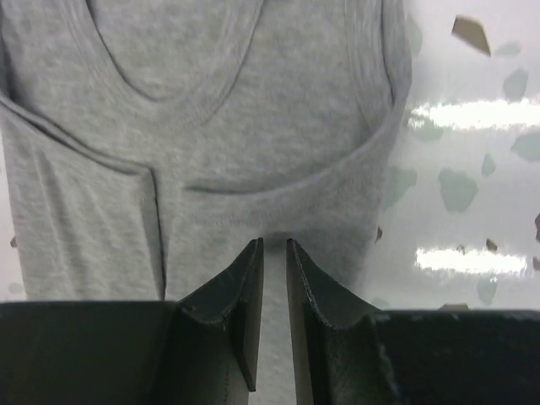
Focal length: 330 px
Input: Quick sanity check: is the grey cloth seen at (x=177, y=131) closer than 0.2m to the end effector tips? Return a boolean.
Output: true
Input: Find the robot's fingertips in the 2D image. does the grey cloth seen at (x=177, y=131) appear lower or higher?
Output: higher
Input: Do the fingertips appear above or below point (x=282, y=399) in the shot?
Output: above
